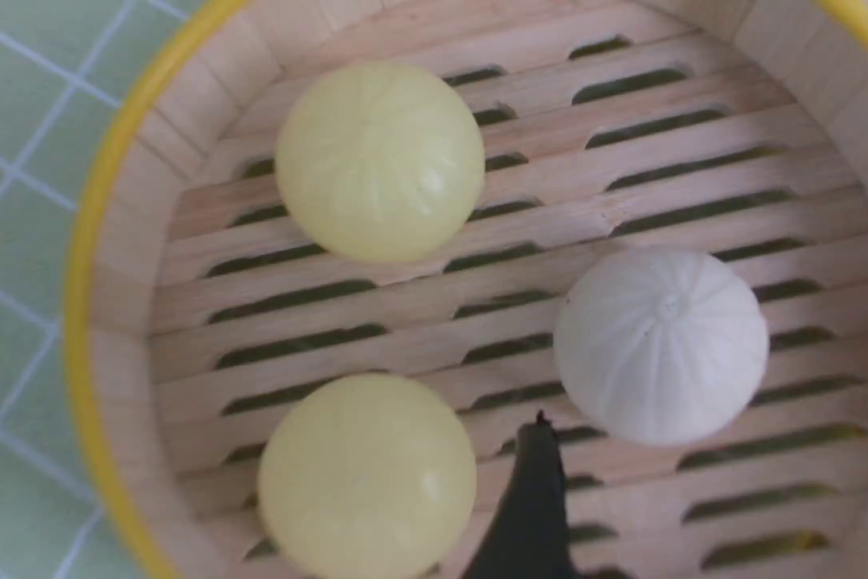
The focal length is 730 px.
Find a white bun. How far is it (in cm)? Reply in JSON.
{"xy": [661, 345], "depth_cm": 16.5}
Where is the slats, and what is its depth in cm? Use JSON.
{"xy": [484, 281], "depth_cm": 21.3}
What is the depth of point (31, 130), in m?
0.27
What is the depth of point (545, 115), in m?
0.22
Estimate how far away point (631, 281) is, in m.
0.17
